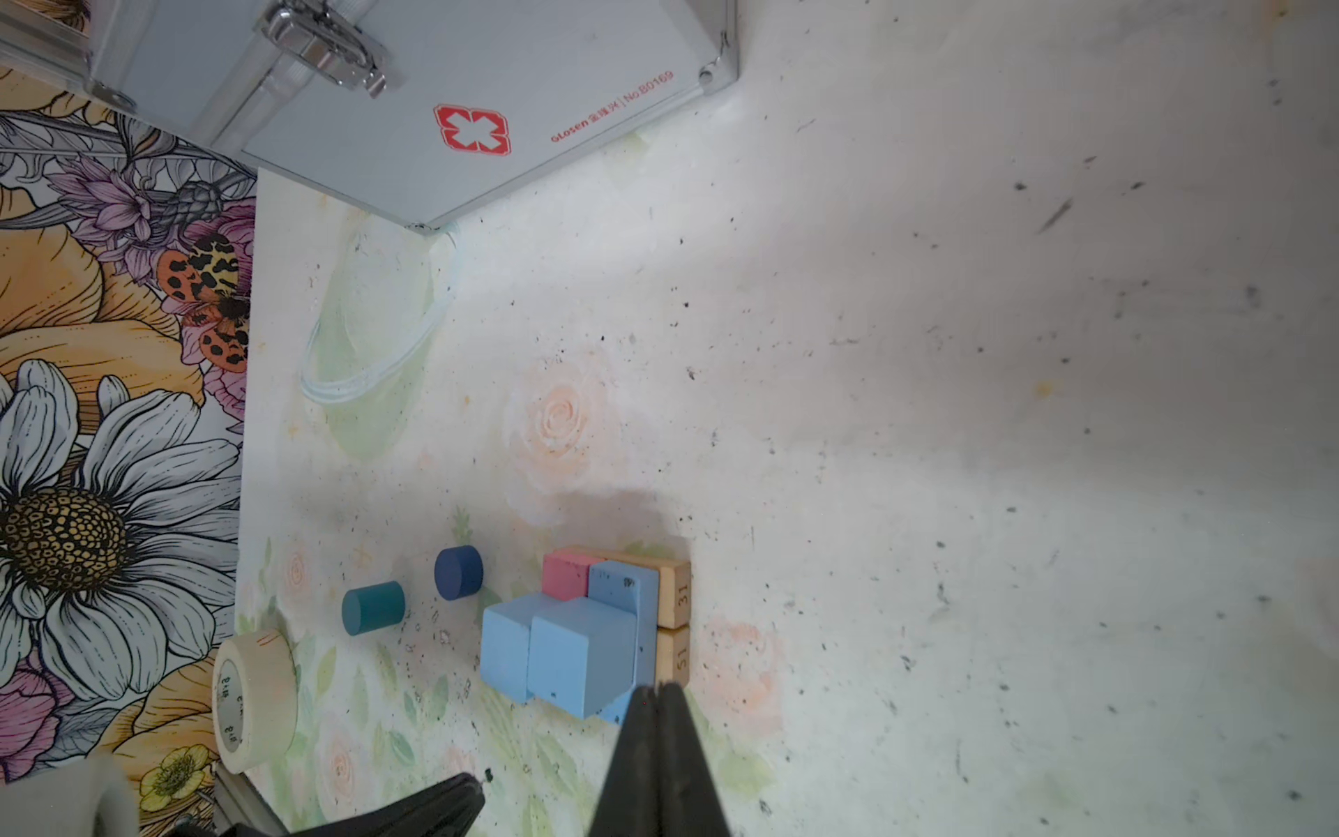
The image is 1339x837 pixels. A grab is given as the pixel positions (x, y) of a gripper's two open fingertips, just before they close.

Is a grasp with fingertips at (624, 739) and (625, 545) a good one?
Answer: Yes

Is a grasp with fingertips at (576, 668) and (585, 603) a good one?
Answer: No

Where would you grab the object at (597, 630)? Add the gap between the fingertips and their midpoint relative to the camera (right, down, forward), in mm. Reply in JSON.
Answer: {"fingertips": [[573, 721], [589, 549]], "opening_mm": 72, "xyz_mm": [-34, 80, 210]}

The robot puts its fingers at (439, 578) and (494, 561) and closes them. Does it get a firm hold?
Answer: Yes

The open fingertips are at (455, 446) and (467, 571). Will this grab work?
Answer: No

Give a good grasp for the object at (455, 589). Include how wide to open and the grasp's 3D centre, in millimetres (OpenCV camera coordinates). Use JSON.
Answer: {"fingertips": [[460, 528], [470, 615]], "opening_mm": 51, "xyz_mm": [-122, 77, 302]}

